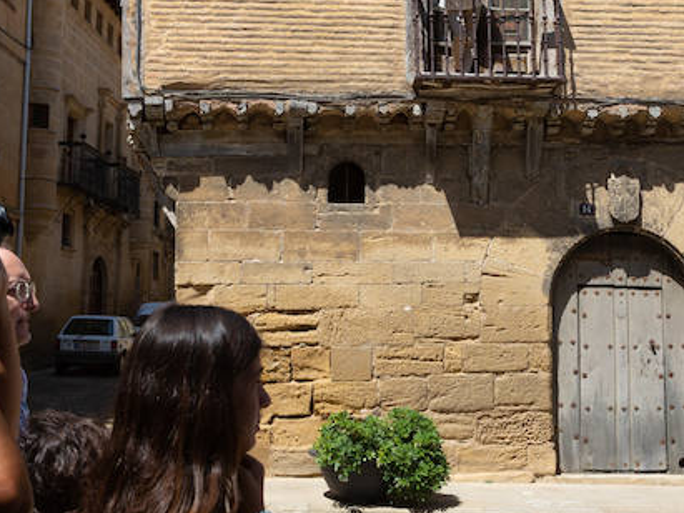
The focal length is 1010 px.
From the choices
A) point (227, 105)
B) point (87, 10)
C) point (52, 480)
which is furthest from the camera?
point (87, 10)

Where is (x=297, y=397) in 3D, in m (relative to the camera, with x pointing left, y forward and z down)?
(0.40, 9.46, 1.27)

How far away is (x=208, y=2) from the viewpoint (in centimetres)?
954

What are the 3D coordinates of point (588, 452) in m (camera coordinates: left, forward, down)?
(-2.37, 9.77, 1.87)

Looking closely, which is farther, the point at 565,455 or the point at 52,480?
the point at 565,455

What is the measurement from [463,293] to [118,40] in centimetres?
2155

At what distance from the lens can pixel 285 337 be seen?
31.2 ft

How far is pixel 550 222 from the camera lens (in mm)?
9686

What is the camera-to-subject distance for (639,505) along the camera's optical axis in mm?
8532

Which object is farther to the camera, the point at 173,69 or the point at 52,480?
the point at 173,69

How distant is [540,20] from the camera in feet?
31.3

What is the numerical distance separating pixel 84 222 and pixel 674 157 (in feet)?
57.5

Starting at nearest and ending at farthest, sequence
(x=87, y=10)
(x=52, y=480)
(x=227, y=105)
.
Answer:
(x=52, y=480), (x=227, y=105), (x=87, y=10)

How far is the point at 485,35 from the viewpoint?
379 inches

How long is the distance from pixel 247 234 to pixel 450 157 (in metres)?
2.07

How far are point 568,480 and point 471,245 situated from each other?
2364 mm

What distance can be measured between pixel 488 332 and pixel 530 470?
1.32m

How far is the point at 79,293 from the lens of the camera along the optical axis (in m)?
24.4

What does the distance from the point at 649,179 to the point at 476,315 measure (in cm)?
219

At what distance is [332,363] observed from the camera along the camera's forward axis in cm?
951

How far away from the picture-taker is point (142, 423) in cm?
195

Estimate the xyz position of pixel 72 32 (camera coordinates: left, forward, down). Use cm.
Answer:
(619, 2347, -517)

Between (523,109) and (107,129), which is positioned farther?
(107,129)
